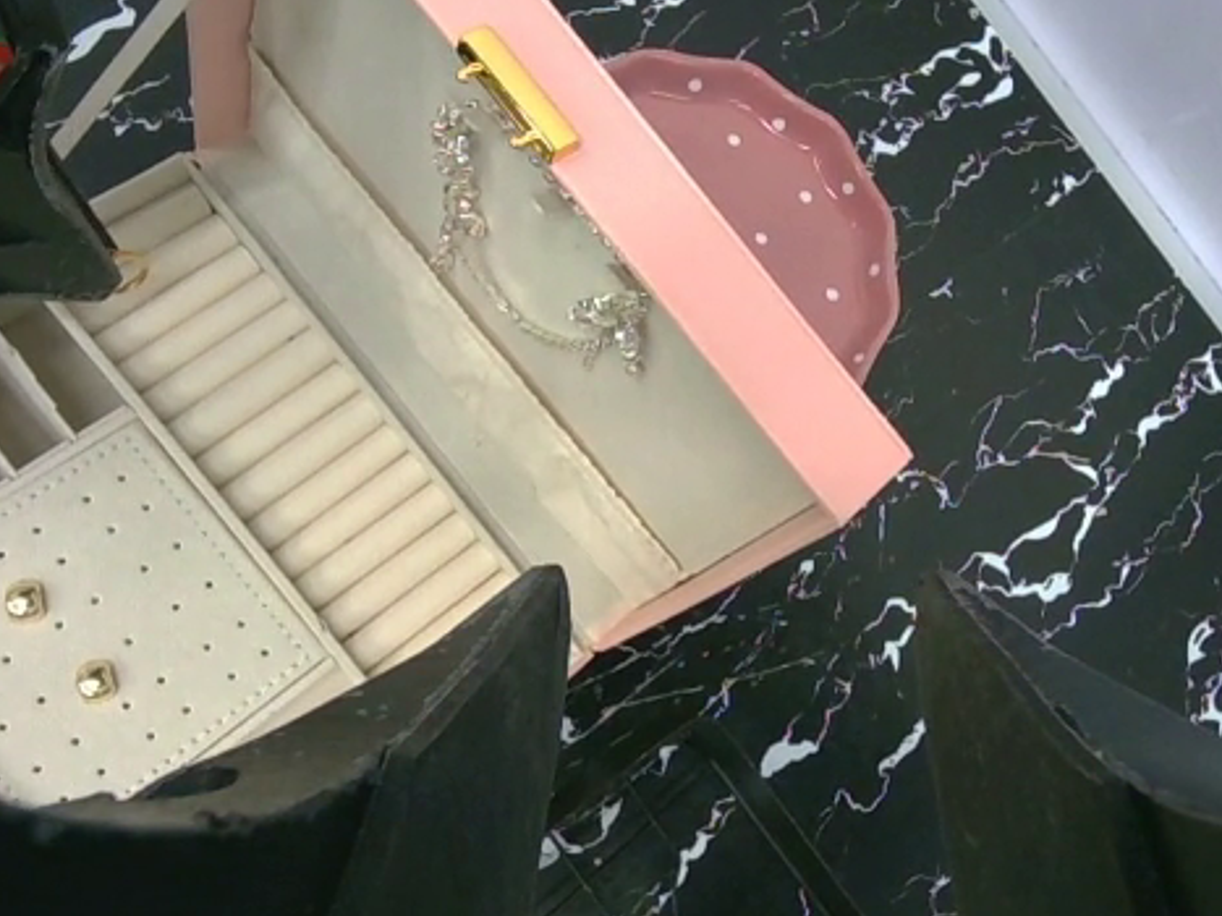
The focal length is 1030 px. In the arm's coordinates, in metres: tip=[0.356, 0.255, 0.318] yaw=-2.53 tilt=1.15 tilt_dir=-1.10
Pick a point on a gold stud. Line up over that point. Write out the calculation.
Gold stud: at (27, 603)
Where the gripper would land: (535, 682)
Error right in the picture ≈ -0.165 m
Error up in the picture ≈ 0.019 m
Picture right, in the arm's axes = (cos(yaw), sin(yaw)) = (cos(-2.53), sin(-2.53)) = (-0.819, -0.574)
Picture up, in the arm's axes = (-sin(yaw), cos(yaw)) = (0.574, -0.819)
Move = error right · picture right + error up · picture up = -0.165 · (-0.819, -0.574) + 0.019 · (0.574, -0.819) = (0.146, 0.079) m
Target = tip + move = (0.356, 0.255) + (0.146, 0.079) = (0.502, 0.334) m
Distance to move = √(0.146² + 0.079²) = 0.166 m
Already lined up (within 0.02 m)? 0.166 ≥ 0.02, so no
